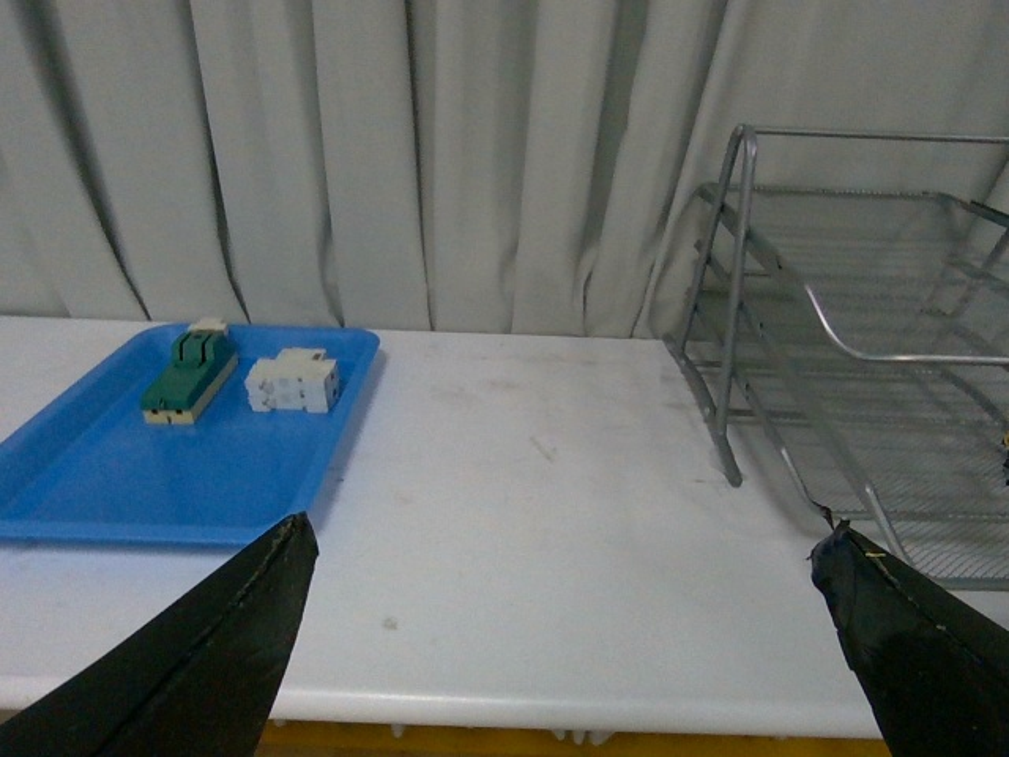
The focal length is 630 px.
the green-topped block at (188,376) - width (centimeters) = 5.4
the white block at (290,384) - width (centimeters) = 8.4
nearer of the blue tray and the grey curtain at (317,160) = blue tray
